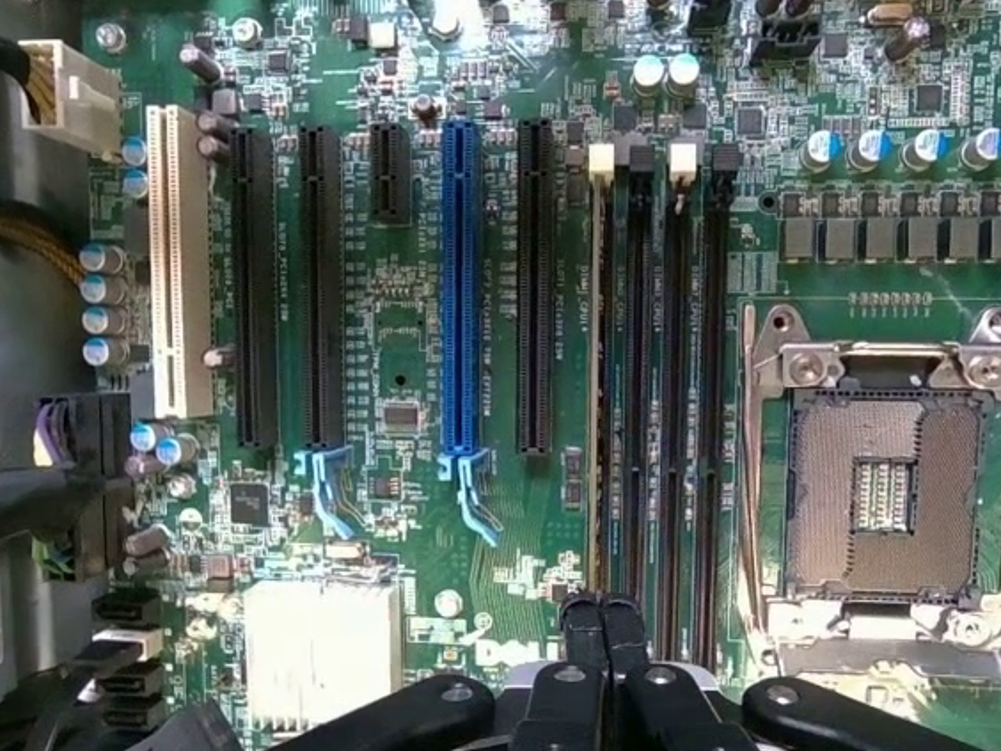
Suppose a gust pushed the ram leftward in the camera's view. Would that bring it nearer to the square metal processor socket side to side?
no
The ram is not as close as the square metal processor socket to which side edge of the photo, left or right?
right
